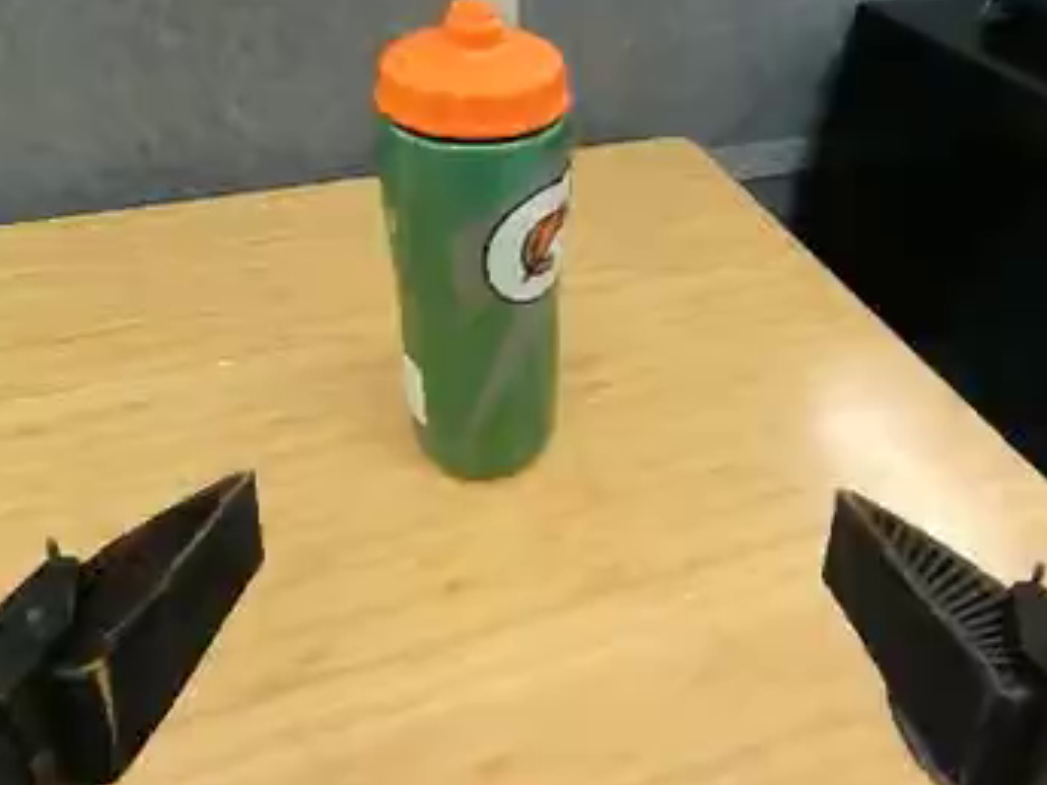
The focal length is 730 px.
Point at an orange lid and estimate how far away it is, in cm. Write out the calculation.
Pixel: (473, 86)
Edge pixels: (381, 68), (564, 68)
Size in pixels = 564 - 381 = 183 px
Physical size ≈ 6.5 cm
Distance = focal length × physical size / size in pixels = 730 × 6.5 / 183 = 25.9 cm
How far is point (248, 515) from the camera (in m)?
0.176
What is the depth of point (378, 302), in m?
0.487
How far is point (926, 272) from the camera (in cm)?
66.4
